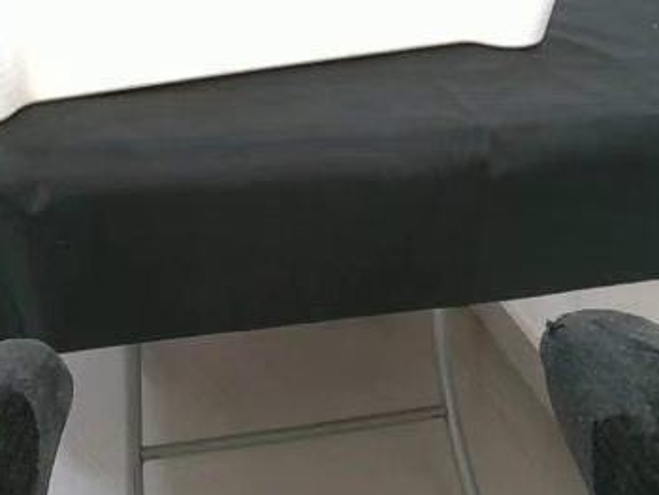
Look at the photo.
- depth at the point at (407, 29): 0.43 m.
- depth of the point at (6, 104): 0.32 m.
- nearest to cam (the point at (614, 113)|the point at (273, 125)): The point at (273, 125).
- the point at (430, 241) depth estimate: 0.37 m.
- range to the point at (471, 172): 0.36 m.
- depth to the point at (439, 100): 0.38 m.
